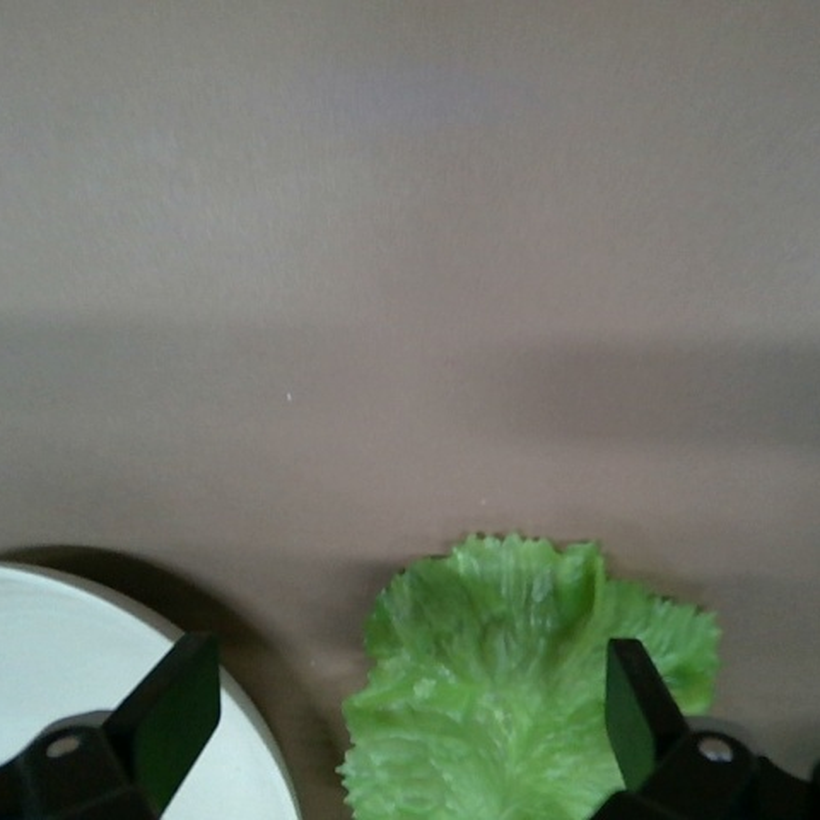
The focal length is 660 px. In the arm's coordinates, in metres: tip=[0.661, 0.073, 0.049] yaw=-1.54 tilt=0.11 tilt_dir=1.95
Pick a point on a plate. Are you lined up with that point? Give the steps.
Plate: pixel (19, 648)
Going straight down, the gripper lands at: (439, 584)
Gap right in the picture ≈ -0.149 m
Gap up in the picture ≈ -0.030 m
Picture right, in the arm's axes = (cos(yaw), sin(yaw)) = (cos(-1.54), sin(-1.54)) = (0.031, -1.000)
Picture up, in the arm's axes = (-sin(yaw), cos(yaw)) = (1.000, 0.031)
Move = gap right × picture right + gap up × picture up = -0.149 × (0.031, -1.000) + (-0.030) × (1.000, 0.031) = (-0.035, 0.148) m
Target = tip + move = (0.661, 0.073) + (-0.035, 0.148) = (0.626, 0.221) m
Distance to move = √((-0.035)² + 0.148²) = 0.152 m
Lined up (within 0.02 m)? 0.152 ≥ 0.02, so no
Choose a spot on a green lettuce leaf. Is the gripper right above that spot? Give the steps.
Green lettuce leaf: pixel (475, 721)
Going straight down, the gripper lands at: (439, 584)
Gap right in the picture ≈ 0.012 m
Gap up in the picture ≈ -0.038 m
Picture right, in the arm's axes = (cos(yaw), sin(yaw)) = (cos(-1.54), sin(-1.54)) = (0.031, -1.000)
Picture up, in the arm's axes = (-sin(yaw), cos(yaw)) = (1.000, 0.031)
Move = gap right × picture right + gap up × picture up = 0.012 × (0.031, -1.000) + (-0.038) × (1.000, 0.031) = (-0.038, -0.013) m
Target = tip + move = (0.661, 0.073) + (-0.038, -0.013) = (0.623, 0.060) m
Distance to move = √((-0.038)² + (-0.013)²) = 0.040 m
Lined up (within 0.02 m)? 0.040 ≥ 0.02, so no
